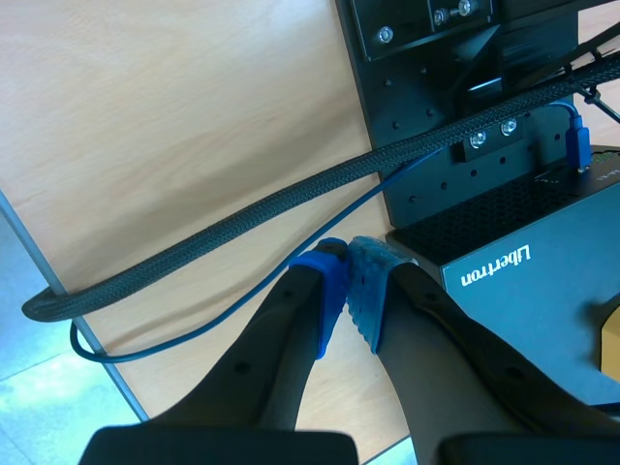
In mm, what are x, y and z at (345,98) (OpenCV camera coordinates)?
(23, -100, 268)

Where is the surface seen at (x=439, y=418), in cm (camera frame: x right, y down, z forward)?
(2.7, 3.8, 8.1)

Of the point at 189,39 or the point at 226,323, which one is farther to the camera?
the point at 226,323

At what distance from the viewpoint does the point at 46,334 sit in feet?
2.994

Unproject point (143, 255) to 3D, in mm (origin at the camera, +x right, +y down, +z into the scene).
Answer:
(-114, 10, 255)

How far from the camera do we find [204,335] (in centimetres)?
28.7

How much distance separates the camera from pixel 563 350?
30.6cm

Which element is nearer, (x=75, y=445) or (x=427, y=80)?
(x=427, y=80)

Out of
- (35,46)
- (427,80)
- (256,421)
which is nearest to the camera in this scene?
(256,421)

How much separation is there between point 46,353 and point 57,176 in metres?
0.915

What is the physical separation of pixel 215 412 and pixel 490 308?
251mm

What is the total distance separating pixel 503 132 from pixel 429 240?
0.107 m

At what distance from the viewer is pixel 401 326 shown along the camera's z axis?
0.316 feet

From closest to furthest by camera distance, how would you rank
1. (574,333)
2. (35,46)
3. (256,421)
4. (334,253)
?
1. (256,421)
2. (334,253)
3. (35,46)
4. (574,333)

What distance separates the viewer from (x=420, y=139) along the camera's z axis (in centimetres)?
24.2

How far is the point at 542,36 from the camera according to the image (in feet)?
0.756

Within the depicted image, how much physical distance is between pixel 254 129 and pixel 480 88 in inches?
6.65

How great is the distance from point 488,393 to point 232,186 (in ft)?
0.732

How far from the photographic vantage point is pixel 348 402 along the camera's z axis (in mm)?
352

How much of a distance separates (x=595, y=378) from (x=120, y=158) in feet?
1.371

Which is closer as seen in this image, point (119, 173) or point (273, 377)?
point (273, 377)

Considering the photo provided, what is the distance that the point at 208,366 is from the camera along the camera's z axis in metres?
0.296

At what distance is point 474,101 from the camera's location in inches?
11.16
